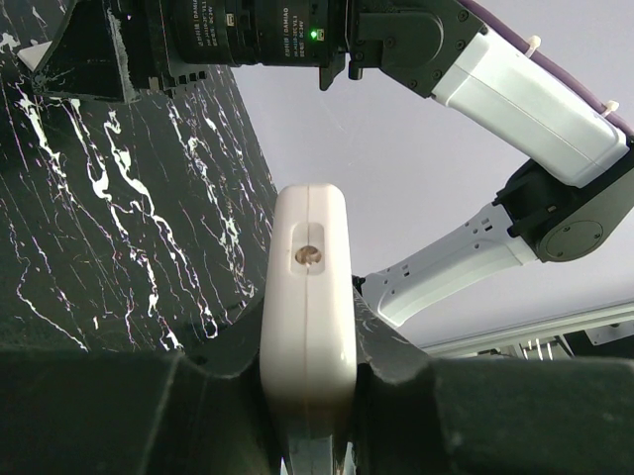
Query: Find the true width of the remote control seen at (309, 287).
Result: Just about 0.6 in.
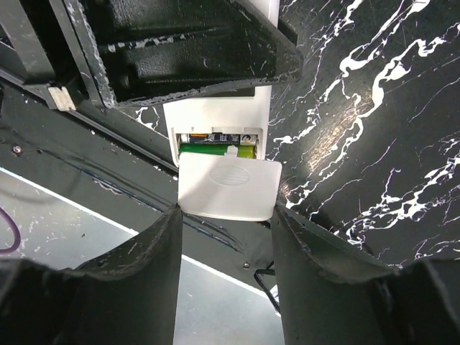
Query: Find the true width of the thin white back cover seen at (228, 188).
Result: Just about 1.3 in.
